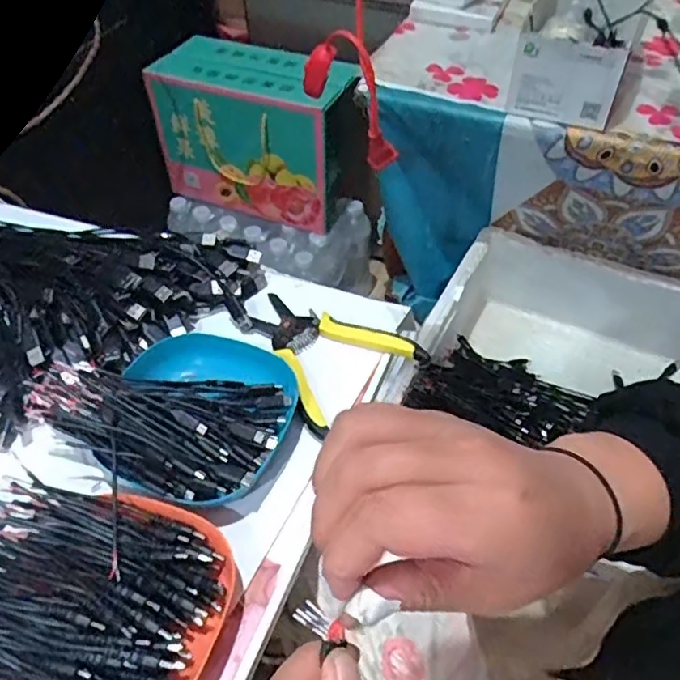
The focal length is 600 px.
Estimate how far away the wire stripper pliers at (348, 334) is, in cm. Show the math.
Opposite edges: (247, 315), (327, 427)
True size across the view ~ 11.9 cm
Size in pixels = sqrt((327 - 247)**2 + (427 - 315)**2) = 138 px
Depth = focal length * true size / size in pixels = 600 * 11.9 / 138 = 51.7 cm
